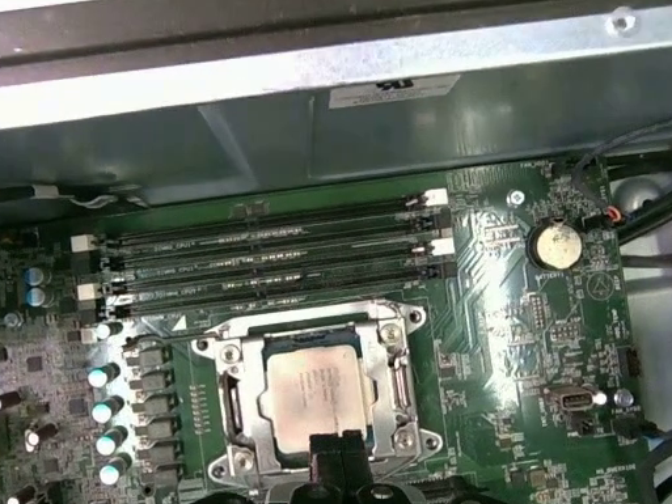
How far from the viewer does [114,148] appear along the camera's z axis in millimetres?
145

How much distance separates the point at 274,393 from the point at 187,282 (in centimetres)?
6.1

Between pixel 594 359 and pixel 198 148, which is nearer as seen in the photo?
pixel 198 148

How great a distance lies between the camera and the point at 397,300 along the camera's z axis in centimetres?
23.1

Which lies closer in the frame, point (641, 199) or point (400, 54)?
point (400, 54)

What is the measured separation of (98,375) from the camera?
21.4 centimetres

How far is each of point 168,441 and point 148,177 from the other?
0.376 ft

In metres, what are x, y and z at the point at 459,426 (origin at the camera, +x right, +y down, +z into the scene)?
(0.054, 0.077, 0.231)

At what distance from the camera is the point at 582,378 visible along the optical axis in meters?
0.236

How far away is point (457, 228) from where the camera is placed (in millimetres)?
234

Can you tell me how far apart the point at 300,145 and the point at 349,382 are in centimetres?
10.7

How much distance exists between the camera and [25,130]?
82 millimetres

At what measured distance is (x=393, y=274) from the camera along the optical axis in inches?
9.05

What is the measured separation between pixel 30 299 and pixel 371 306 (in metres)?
0.146

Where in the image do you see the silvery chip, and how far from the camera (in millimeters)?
(318, 385), 220 millimeters

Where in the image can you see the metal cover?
(398, 385)

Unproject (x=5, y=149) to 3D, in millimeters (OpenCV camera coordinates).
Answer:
(-88, -27, 134)

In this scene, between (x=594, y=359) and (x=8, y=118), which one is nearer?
(x=8, y=118)

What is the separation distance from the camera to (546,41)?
0.085 meters
